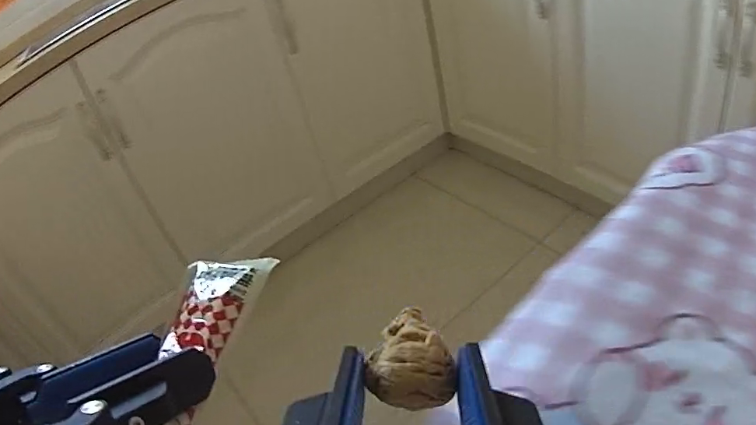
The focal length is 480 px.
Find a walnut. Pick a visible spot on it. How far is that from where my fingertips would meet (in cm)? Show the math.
Where the fingertips would meet: at (411, 372), depth ≈ 12.9 cm
Walnut: at (410, 370), depth ≈ 11.7 cm
Ahead = object depth − fingertip depth = 11.7 − 12.9 = -1.2 cm
Right of the fingertips ≈ 0.0 cm
Down from the fingertips ≈ -0.4 cm
Straight-line distance = √(ahead² + right² + down²) = √((-1.2)² + 0.0² + (-0.4)²) = 1.3 cm
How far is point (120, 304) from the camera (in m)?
1.00
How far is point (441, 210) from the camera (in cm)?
133.2
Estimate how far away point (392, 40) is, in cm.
118.1
